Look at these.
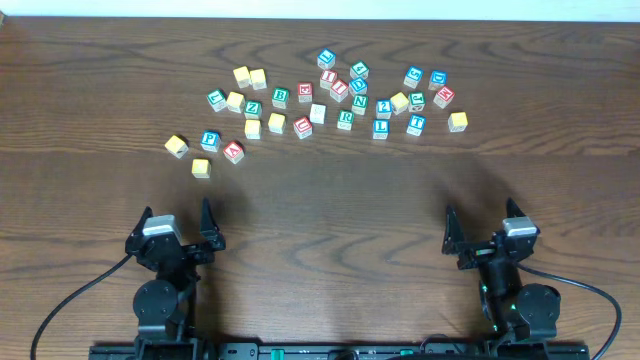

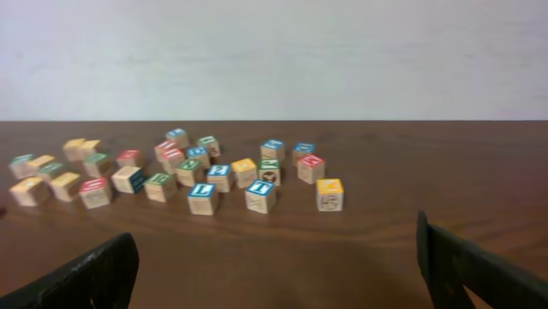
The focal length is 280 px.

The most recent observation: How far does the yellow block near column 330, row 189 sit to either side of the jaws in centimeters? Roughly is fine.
Probably 7 cm to the right.

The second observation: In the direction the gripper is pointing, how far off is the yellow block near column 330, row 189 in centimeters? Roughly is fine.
About 23 cm along the axis.

